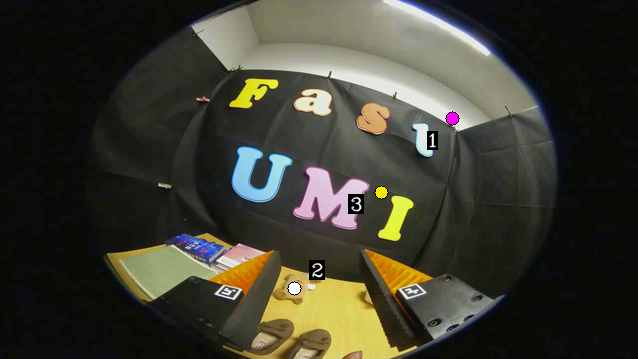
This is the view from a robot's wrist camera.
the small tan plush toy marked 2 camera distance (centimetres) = 50.0
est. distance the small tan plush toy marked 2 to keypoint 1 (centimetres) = 182.4
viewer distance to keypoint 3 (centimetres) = 89.1
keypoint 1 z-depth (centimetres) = 102.7
